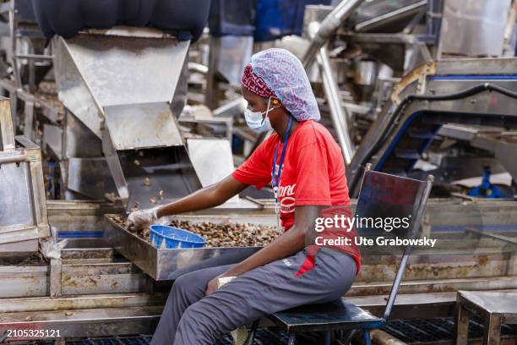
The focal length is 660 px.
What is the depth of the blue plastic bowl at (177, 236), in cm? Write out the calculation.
Opposite edges: (149, 238), (204, 238)
True size ≈ 22.4 cm
Apparent size = 204 − 149 = 55 px
Distance = focal length × true size ÷ apparent size = 660 × 22.4 ÷ 55 = 268.8 cm
